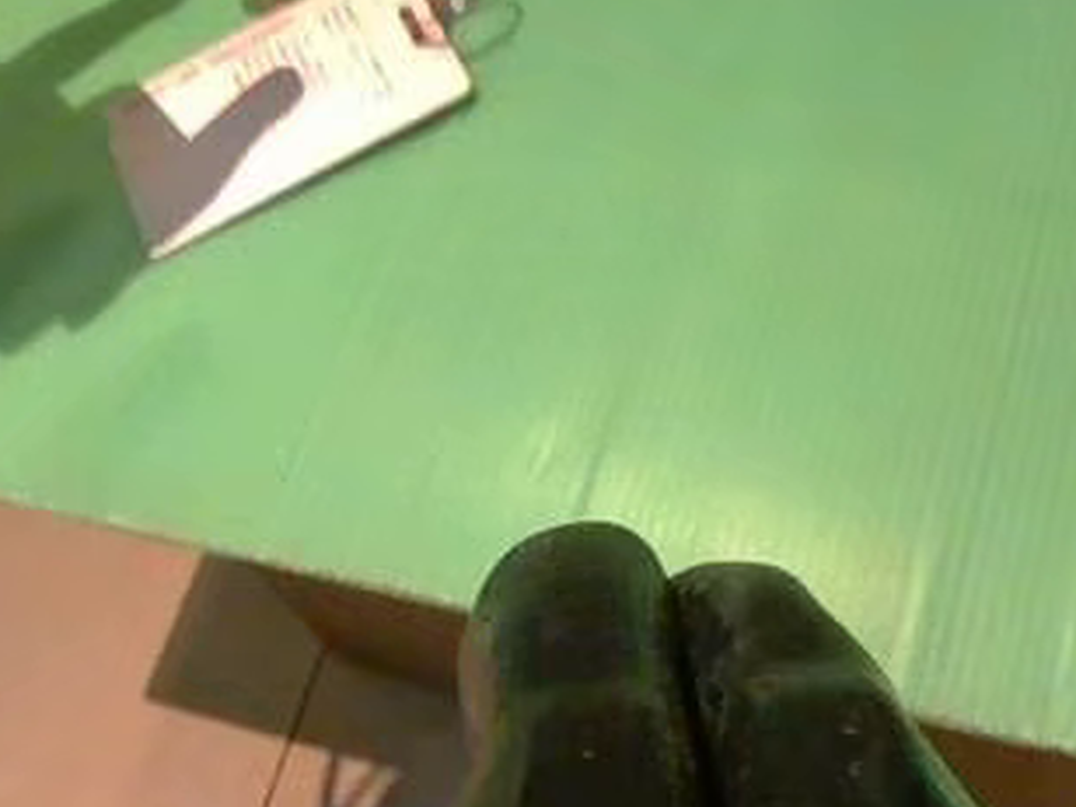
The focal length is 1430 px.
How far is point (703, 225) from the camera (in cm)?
27.9
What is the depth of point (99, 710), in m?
0.777
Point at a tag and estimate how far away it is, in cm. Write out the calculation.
Position in the image: (340, 68)
Opposite edges: (123, 183), (439, 19)
Apparent size = sqrt((439 - 123)^2 + (183 - 19)^2) = 356 px
Real size: about 8.0 cm
Depth = focal length * real size / apparent size = 1430 * 8.0 / 356 = 32.1 cm
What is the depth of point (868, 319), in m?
0.261
